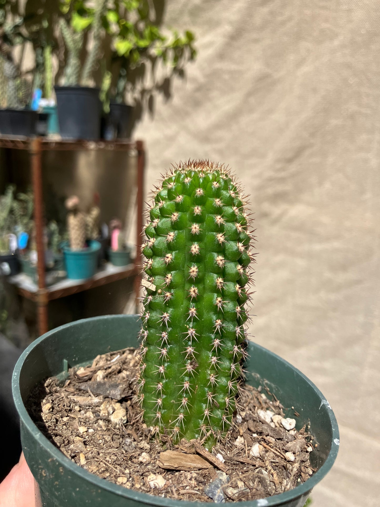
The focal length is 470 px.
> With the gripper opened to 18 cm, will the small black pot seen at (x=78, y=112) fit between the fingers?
yep
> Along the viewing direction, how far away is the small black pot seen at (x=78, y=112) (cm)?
128.4 cm
